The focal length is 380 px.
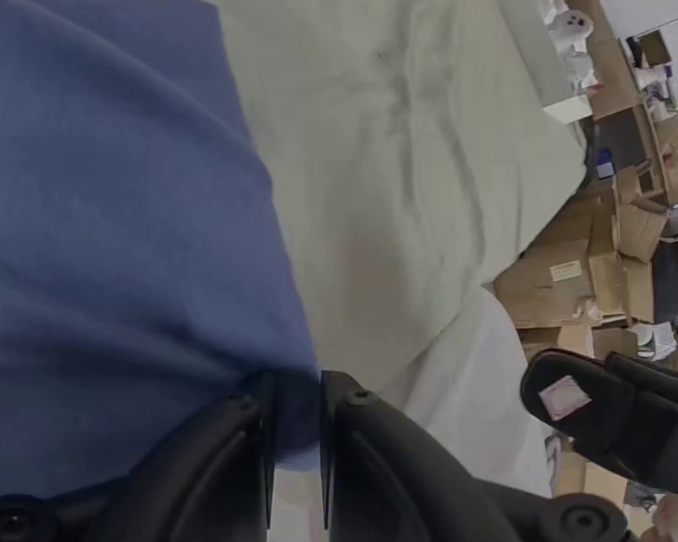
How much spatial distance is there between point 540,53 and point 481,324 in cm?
52.6

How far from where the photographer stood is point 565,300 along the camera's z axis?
3.708 ft

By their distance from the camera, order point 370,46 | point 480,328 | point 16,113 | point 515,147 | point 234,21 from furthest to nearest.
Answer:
point 515,147, point 480,328, point 370,46, point 234,21, point 16,113

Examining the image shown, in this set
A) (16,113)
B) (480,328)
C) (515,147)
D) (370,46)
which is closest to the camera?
(16,113)

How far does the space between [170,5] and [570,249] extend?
1.23 meters

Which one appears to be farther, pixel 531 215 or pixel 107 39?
pixel 531 215

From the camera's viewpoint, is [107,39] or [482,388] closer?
[107,39]

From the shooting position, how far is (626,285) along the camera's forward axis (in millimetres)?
929

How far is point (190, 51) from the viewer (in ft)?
0.41

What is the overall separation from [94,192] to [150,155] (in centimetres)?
2.3

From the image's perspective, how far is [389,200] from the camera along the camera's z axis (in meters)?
0.21

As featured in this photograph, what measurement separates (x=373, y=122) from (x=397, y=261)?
0.269 ft

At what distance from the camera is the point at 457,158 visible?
27.2cm

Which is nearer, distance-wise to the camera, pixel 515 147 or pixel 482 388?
pixel 482 388

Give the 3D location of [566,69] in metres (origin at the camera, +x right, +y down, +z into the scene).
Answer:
(0.455, -0.369, 0.576)

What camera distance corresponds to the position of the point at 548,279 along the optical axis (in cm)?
114.0

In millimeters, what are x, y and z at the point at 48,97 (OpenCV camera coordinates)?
(-93, -54, 87)

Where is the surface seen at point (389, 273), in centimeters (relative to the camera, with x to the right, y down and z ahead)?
(2.8, 0.2, 20.6)

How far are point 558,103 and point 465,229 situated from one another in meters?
0.45

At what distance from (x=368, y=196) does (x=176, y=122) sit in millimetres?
111

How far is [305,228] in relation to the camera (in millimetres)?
167

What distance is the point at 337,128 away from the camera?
0.614 feet

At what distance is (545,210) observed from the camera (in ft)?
1.41
